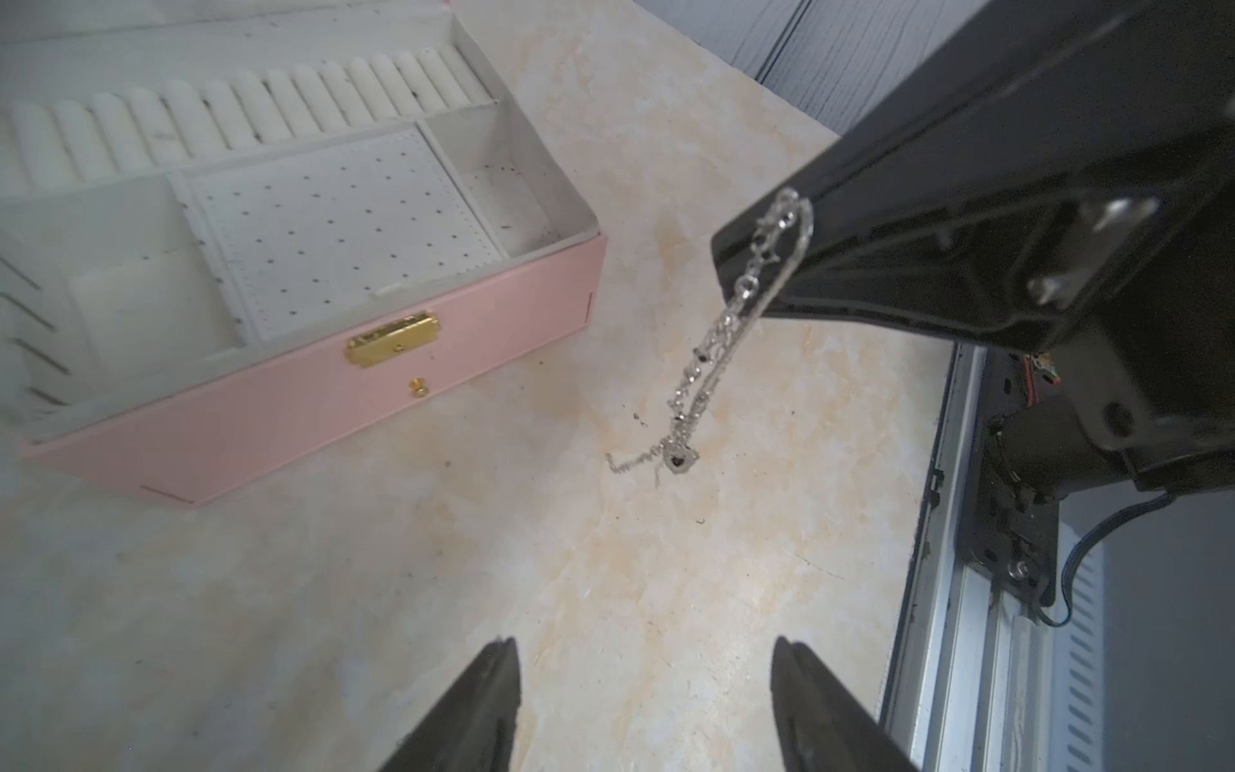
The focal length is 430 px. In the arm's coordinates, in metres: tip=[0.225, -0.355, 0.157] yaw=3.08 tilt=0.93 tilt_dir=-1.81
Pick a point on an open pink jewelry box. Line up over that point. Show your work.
Open pink jewelry box: pixel (280, 413)
Going straight down, the gripper lands at: (564, 636)
Error right in the picture ≈ -0.129 m
Error up in the picture ≈ 0.080 m
Picture right, in the arm's axes = (cos(yaw), sin(yaw)) = (cos(3.08), sin(3.08)) = (-0.998, 0.062)
Picture up, in the arm's axes = (-sin(yaw), cos(yaw)) = (-0.062, -0.998)
Move = error right * picture right + error up * picture up = -0.129 * (-0.998, 0.062) + 0.080 * (-0.062, -0.998) = (0.124, -0.088) m
New position = tip + move = (0.225, -0.355) + (0.124, -0.088) = (0.349, -0.443) m
Distance to move = sqrt(0.124^2 + (-0.088)^2) = 0.152 m
Lined up before moving (within 0.02 m)? 0.152 >= 0.02, so no
